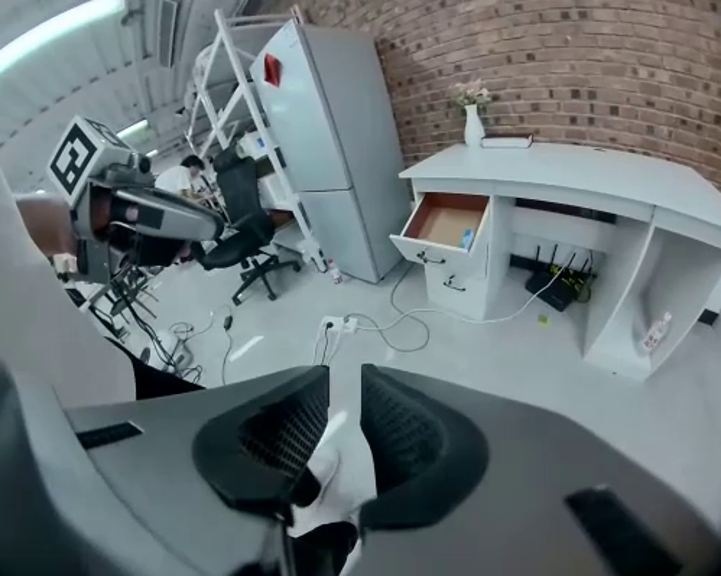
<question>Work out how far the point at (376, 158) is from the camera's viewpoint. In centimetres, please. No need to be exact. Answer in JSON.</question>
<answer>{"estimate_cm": 115}</answer>
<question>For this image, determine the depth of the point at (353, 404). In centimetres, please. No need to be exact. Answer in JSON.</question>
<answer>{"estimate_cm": 98}</answer>
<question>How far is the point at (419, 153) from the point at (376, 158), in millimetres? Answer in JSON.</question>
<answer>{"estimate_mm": 365}</answer>
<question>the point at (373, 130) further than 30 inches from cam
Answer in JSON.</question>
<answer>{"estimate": true}</answer>
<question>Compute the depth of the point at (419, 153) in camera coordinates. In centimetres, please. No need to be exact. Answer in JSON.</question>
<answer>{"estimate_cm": 129}</answer>
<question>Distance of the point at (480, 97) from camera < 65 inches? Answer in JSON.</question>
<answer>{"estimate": true}</answer>
